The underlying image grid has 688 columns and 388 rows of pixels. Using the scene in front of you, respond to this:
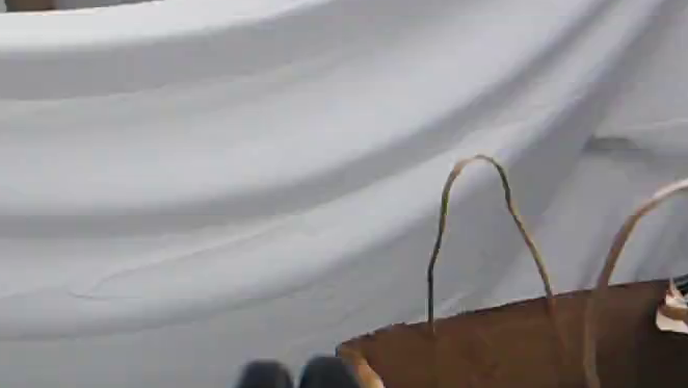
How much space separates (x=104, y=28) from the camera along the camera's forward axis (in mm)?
1183

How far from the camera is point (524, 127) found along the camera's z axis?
151.0 cm

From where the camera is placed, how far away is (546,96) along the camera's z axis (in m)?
1.53

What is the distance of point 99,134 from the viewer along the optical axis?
47.31 inches

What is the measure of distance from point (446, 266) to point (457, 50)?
1.093ft

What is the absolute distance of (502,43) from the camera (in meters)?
1.45

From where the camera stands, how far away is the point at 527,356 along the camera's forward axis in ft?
1.76

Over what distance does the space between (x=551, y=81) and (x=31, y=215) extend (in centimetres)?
84.4

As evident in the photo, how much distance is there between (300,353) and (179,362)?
0.19m

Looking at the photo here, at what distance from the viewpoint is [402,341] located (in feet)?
1.71

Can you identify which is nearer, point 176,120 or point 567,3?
point 176,120

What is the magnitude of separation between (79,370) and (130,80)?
390 millimetres

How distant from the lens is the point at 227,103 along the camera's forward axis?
128.0 cm

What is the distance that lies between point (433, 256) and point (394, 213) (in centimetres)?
9.1

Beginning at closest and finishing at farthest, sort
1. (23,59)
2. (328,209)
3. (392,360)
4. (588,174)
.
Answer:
(392,360), (23,59), (328,209), (588,174)

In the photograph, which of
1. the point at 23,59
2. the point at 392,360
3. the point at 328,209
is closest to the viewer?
the point at 392,360

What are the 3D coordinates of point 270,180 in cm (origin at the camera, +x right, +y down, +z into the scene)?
(-10.1, -1.9, 128.7)

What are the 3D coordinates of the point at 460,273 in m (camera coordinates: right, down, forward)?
(0.185, 0.126, 1.505)

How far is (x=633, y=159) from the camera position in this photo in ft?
5.73

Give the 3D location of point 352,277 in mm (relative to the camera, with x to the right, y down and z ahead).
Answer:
(13, 122, 1375)

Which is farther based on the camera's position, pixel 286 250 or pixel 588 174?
pixel 588 174

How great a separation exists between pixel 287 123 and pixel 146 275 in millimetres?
287

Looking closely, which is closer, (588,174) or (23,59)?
(23,59)
